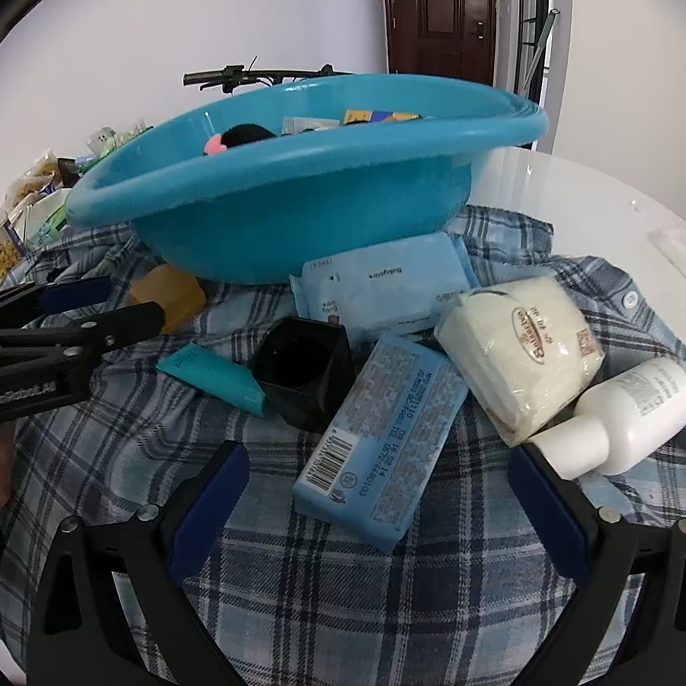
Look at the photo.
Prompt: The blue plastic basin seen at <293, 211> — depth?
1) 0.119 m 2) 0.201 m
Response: 1

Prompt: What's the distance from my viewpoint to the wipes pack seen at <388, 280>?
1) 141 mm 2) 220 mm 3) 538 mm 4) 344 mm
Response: 1

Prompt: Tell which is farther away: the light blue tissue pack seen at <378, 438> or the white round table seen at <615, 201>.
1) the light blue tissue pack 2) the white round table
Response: 2

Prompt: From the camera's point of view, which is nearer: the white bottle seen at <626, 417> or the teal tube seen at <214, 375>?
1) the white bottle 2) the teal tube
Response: 1

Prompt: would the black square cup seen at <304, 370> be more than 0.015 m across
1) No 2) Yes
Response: 2

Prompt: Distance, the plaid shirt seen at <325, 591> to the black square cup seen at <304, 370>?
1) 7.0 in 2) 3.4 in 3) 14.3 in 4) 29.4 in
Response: 2

